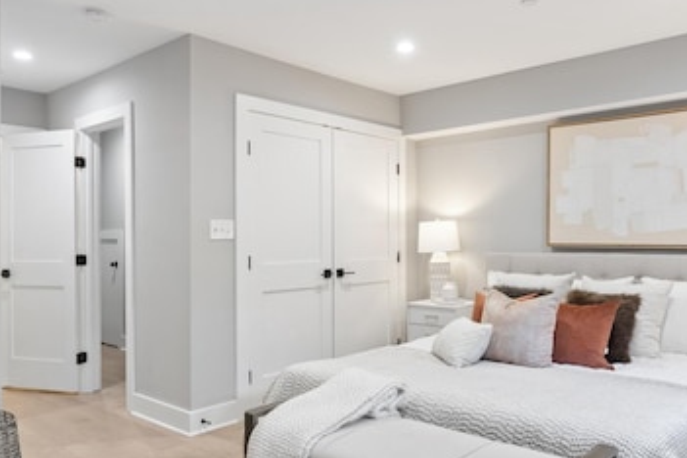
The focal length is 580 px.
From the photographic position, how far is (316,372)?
2.76m

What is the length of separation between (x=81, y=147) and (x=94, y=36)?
4.20ft

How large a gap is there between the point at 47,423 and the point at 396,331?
8.72 ft

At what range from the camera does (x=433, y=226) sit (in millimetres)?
4804

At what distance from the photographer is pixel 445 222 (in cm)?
485

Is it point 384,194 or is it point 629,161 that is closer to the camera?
point 629,161

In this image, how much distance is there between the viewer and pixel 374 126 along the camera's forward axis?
16.1 feet

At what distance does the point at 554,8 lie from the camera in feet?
10.3

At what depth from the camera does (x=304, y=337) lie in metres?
4.38

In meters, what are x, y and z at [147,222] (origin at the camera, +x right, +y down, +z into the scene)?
(-1.29, -0.04, 4.13)

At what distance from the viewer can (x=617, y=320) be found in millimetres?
3005

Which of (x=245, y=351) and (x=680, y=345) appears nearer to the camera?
(x=680, y=345)

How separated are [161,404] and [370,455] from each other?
2.39m

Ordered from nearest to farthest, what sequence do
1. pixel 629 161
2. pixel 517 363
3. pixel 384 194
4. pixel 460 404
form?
pixel 460 404
pixel 517 363
pixel 629 161
pixel 384 194

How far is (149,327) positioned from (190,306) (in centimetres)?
51

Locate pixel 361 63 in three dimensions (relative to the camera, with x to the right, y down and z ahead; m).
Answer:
(0.15, -1.19, 4.28)

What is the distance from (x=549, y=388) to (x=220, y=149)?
2561 mm

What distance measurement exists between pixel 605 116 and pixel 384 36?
1653 millimetres

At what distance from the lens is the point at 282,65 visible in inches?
170

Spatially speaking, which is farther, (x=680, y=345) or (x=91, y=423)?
(x=91, y=423)

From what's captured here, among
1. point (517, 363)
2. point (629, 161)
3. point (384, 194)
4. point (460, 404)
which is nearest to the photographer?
point (460, 404)

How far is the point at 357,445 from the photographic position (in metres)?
2.05

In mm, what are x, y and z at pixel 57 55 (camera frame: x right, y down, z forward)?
(-1924, -1176, 4339)
